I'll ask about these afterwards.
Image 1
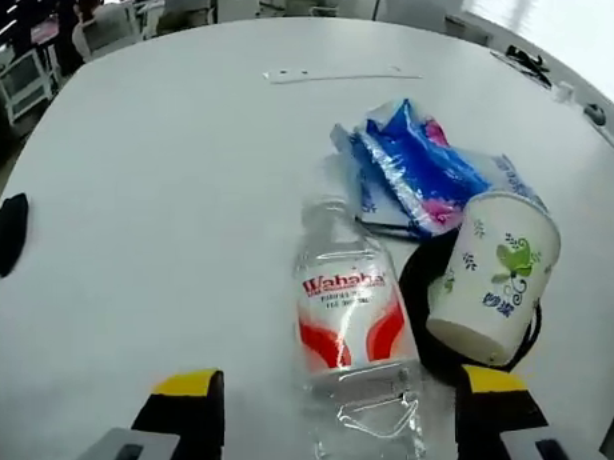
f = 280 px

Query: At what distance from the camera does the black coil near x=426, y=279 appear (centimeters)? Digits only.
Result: 17.6
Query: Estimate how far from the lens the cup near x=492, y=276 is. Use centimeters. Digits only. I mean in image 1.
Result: 11.1
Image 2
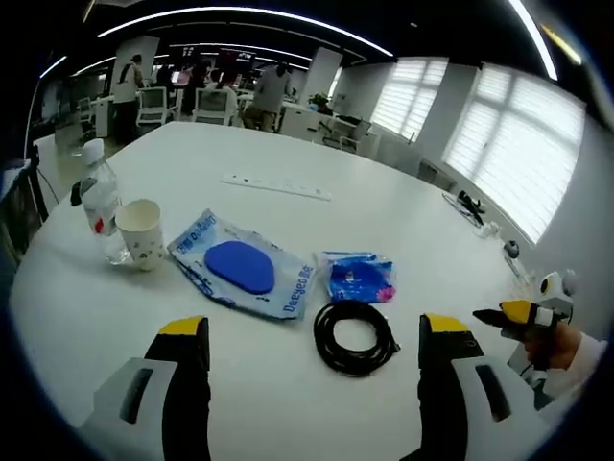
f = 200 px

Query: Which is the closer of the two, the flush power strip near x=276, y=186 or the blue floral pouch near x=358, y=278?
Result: blue floral pouch
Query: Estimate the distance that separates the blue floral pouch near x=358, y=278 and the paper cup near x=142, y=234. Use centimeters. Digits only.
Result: 32.7
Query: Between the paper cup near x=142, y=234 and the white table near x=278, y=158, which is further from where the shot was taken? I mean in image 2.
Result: white table
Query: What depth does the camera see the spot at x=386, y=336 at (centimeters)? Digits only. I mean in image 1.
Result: 10.5
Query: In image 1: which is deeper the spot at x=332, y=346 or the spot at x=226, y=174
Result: spot at x=226, y=174
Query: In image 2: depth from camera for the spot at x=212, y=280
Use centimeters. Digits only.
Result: 24.2
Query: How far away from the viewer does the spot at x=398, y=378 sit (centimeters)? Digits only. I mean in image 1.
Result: 9.6
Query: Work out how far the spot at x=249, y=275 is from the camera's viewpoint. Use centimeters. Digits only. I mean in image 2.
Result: 26.5
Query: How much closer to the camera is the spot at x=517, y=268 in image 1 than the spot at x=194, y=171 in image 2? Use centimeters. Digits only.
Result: 34.0
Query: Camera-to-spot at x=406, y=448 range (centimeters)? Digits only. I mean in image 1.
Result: 11.6
